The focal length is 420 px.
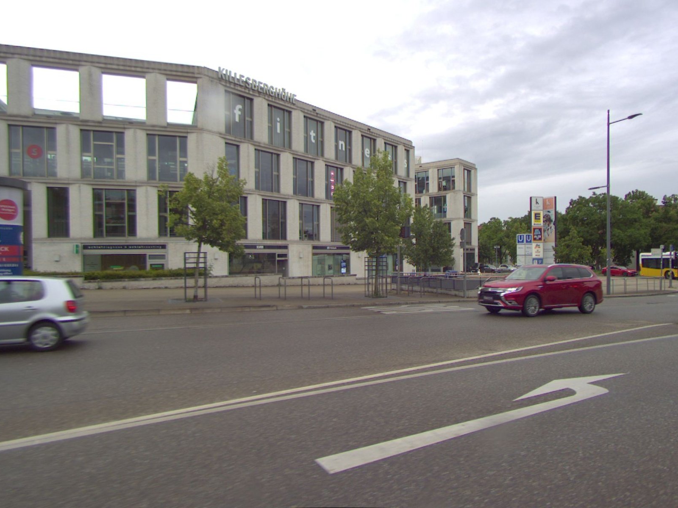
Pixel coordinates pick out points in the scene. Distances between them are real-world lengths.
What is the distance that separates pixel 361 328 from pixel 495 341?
332 cm

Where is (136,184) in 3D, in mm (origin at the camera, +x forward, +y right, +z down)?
(29984, -14481, -4776)

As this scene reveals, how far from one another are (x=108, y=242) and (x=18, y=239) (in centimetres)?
1570

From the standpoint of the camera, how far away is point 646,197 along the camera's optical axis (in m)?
79.7

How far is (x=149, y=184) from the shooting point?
30196mm

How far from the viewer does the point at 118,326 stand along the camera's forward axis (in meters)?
8.49

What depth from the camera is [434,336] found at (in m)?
8.74

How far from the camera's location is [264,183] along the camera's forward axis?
3603 centimetres

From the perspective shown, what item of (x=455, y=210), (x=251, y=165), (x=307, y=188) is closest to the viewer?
(x=251, y=165)

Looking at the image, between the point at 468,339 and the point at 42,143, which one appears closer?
the point at 468,339

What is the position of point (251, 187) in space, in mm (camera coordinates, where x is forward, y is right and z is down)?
(34476, -7259, -5301)

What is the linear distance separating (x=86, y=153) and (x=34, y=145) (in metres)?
3.18

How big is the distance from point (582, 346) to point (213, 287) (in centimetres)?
1764

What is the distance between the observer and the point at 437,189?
6362 cm

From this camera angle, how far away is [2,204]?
1396 cm

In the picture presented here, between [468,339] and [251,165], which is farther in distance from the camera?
[251,165]

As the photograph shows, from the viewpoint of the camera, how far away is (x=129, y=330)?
1022 cm

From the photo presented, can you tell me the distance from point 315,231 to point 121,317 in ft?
107

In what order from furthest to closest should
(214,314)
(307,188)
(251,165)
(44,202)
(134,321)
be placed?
(307,188)
(251,165)
(44,202)
(214,314)
(134,321)

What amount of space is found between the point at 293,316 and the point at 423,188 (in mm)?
55799

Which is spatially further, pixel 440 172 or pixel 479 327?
pixel 440 172

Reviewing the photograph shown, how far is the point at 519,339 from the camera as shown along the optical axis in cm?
834

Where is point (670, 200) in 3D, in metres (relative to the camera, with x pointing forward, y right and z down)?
(75.55, 60.16, -9.37)
